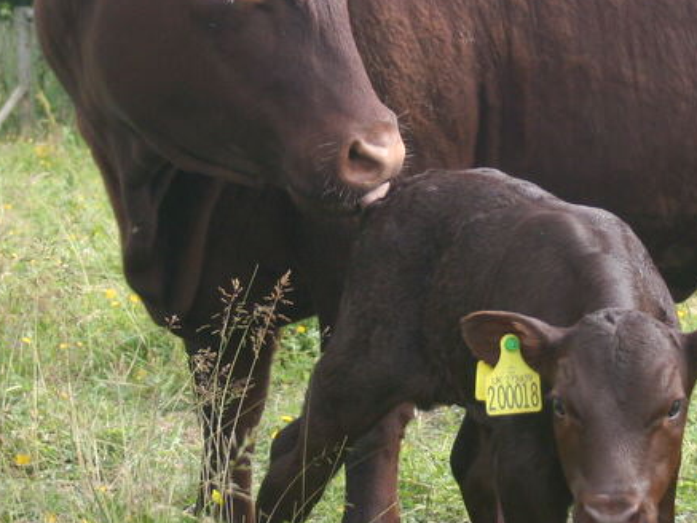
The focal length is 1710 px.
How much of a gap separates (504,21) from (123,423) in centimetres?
160

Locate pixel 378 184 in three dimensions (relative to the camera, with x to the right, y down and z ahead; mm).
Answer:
(67, -171, 3783)

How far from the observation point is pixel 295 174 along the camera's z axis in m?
3.83

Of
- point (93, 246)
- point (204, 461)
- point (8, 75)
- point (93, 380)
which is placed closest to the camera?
point (204, 461)

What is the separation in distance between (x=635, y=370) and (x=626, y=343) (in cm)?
6

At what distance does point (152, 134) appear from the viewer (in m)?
4.15

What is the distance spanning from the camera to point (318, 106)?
3.81m

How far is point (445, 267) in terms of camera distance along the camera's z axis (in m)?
3.79

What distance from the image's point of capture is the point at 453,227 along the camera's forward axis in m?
3.85

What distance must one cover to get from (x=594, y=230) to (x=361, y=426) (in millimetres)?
745

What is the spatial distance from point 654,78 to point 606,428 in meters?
1.66

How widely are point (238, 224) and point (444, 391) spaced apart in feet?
2.71

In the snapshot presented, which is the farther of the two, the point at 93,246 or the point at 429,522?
the point at 93,246

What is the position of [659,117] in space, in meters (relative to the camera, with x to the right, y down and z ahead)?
(0.83, -0.39, 4.54)

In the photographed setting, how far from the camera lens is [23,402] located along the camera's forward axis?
5.40 metres

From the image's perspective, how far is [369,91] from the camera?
3.87 meters

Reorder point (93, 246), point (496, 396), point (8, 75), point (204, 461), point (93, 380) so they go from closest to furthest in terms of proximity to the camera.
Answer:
1. point (496, 396)
2. point (204, 461)
3. point (93, 380)
4. point (93, 246)
5. point (8, 75)

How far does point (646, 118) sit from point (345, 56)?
105 centimetres

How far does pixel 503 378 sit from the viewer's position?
3.29 meters

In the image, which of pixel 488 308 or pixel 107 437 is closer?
pixel 488 308

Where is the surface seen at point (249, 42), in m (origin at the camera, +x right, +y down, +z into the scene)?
(-0.22, -0.50, 3.89)

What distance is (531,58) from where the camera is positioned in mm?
4467

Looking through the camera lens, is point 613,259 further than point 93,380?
No
